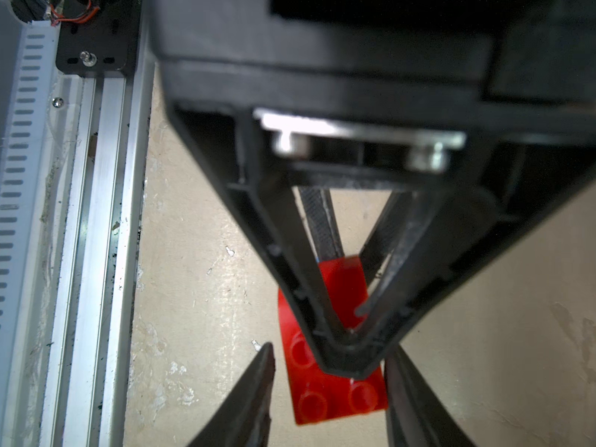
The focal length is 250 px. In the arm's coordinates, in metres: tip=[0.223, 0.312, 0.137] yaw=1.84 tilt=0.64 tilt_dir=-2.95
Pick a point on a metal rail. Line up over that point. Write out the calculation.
Metal rail: at (93, 231)
Where the gripper would land: (332, 364)
Gap right in the image ≈ -0.211 m
Gap up in the image ≈ 0.062 m
Image right, in the arm's axes = (cos(yaw), sin(yaw)) = (cos(1.84), sin(1.84)) = (-0.266, 0.964)
Image up, in the arm's axes = (-sin(yaw), cos(yaw)) = (-0.964, -0.266)
Move = gap right · image right + gap up · image up = -0.211 · (-0.266, 0.964) + 0.062 · (-0.964, -0.266) = (-0.004, -0.220) m
Goal = tip + move = (0.223, 0.312) + (-0.004, -0.220) = (0.219, 0.092) m
Distance to move = √((-0.004)² + (-0.220)²) = 0.220 m
Lined up to begin with (within 0.02 m)? 0.220 ≥ 0.02, so no
